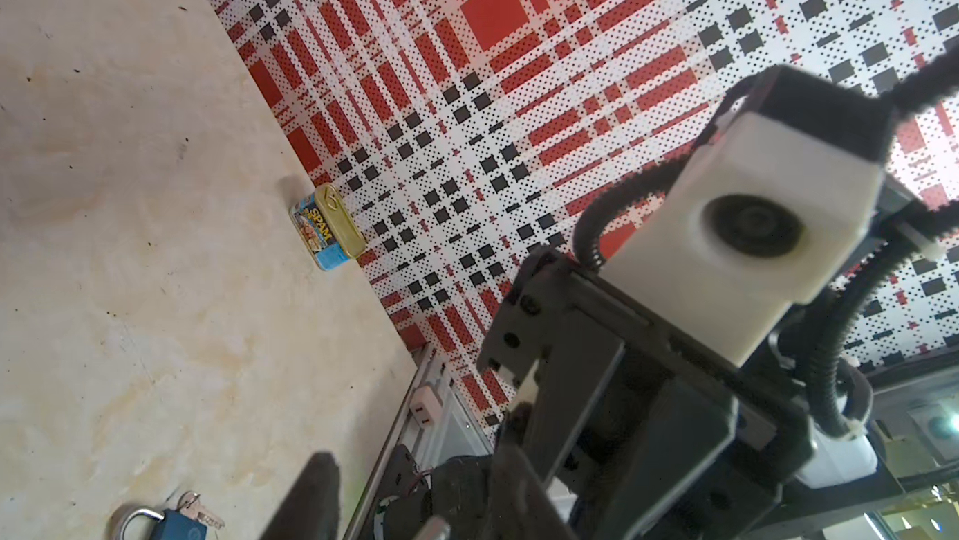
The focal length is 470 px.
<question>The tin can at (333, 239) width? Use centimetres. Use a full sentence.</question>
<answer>The tin can at (333, 239) is roughly 6.6 centimetres across.</answer>
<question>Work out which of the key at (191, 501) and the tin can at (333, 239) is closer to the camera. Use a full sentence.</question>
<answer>In the depth comparison of the key at (191, 501) and the tin can at (333, 239), the closer one is the key.</answer>
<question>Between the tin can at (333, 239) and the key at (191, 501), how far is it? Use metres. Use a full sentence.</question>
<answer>The straight-line distance between the key at (191, 501) and the tin can at (333, 239) is 0.311 metres.</answer>
